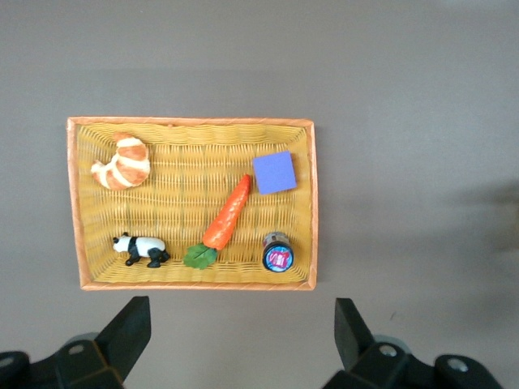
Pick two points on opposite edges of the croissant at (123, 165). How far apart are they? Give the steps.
Physical size ≈ 9.6 cm
Edge pixels: (108, 188), (140, 140)
Size in pixels = sqrt((140 - 108)^2 + (188 - 140)^2) = 58 px
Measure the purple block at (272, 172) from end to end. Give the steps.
Physical size ≈ 6.2 cm
Edge pixels: (255, 177), (293, 168)
Size in pixels = sqrt((293 - 255)^2 + (177 - 168)^2) = 39 px
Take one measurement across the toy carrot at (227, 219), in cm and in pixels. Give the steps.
Physical size ≈ 15.7 cm
Edge pixels: (192, 267), (248, 193)
Size in pixels = sqrt((248 - 192)^2 + (267 - 193)^2) = 93 px
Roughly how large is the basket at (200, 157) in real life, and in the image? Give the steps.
Physical size ≈ 39.6 cm
Edge pixels: (71, 203), (317, 203)
Size in pixels = 317 - 71 = 246 px
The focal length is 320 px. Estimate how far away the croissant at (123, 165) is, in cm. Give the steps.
Distance from the camera = focal length * physical size / size in pixels = 320 * 9.6 / 58 = 53.0 cm
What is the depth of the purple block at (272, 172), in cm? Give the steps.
Distance from the camera = focal length * physical size / size in pixels = 320 * 6.2 / 39 = 50.9 cm
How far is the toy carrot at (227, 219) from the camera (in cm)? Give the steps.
Distance from the camera = focal length * physical size / size in pixels = 320 * 15.7 / 93 = 54.0 cm
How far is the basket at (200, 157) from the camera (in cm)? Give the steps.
Distance from the camera = focal length * physical size / size in pixels = 320 * 39.6 / 246 = 51.5 cm
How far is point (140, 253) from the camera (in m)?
0.543
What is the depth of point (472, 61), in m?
0.566
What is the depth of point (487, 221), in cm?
59.5
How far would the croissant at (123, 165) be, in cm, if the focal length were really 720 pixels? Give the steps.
Distance from the camera = focal length * physical size / size in pixels = 720 * 9.6 / 58 = 119.2 cm
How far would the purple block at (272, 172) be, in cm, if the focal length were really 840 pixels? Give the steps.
Distance from the camera = focal length * physical size / size in pixels = 840 * 6.2 / 39 = 133.5 cm
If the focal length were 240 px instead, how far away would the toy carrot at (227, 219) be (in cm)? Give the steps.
Distance from the camera = focal length * physical size / size in pixels = 240 * 15.7 / 93 = 40.5 cm
